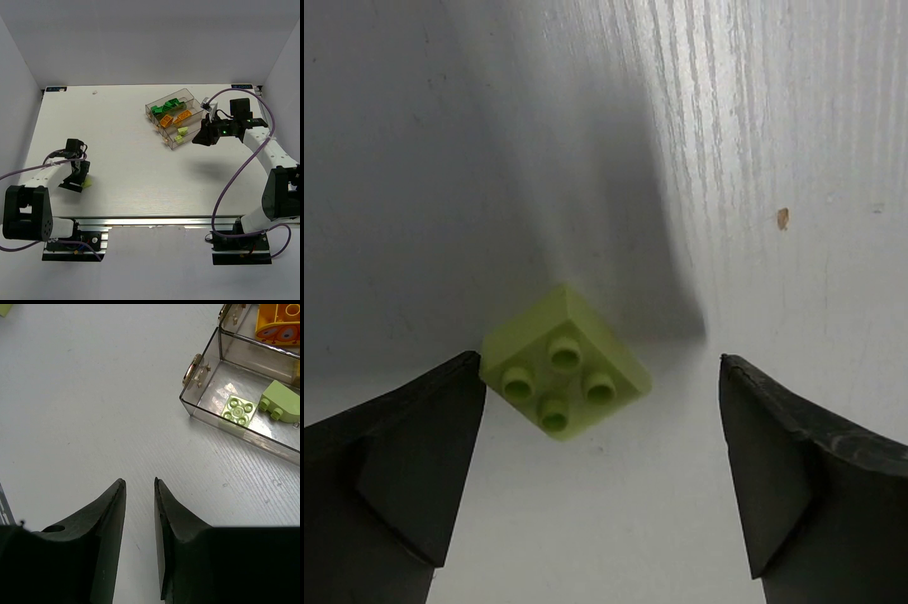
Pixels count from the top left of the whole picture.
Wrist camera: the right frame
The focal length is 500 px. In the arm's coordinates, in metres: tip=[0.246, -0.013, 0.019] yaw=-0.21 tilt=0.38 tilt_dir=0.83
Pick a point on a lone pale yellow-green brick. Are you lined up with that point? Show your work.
Lone pale yellow-green brick: at (564, 380)
Spot straight below the gripper: (599, 364)
Offset right in the picture ≈ -0.011 m
Offset up in the picture ≈ 0.005 m, ignoring height (the point only appears below the landing spot because of the viewpoint)
Picture right, in the arm's axes = (cos(yaw), sin(yaw)) = (cos(-0.21), sin(-0.21)) = (0.978, -0.208)
Picture up, in the arm's axes = (-sin(yaw), cos(yaw)) = (0.208, 0.978)
Move = offset right × picture right + offset up × picture up = -0.011 × (0.978, -0.208) + 0.005 × (0.208, 0.978) = (-0.010, 0.007) m
New position = tip + move = (0.246, -0.013) + (-0.010, 0.007) = (0.236, -0.006) m
Distance to move = √((-0.010)² + 0.007²) = 0.012 m
Lined up (within 0.02 m)? 0.012 < 0.02, so yes
